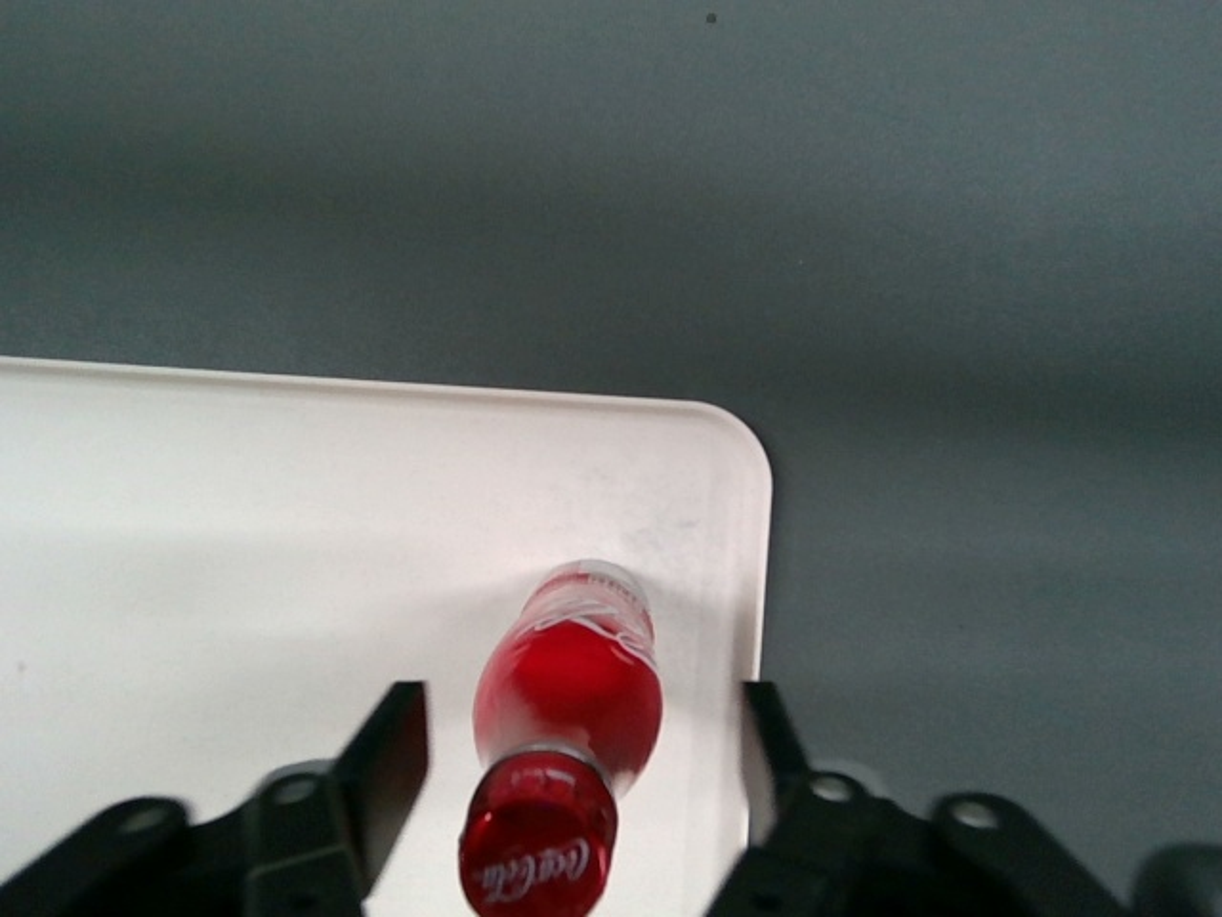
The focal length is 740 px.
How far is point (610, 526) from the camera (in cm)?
30.7
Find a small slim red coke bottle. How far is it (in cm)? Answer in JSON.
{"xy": [569, 688], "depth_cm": 18.1}
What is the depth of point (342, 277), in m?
0.31
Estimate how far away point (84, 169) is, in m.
0.30
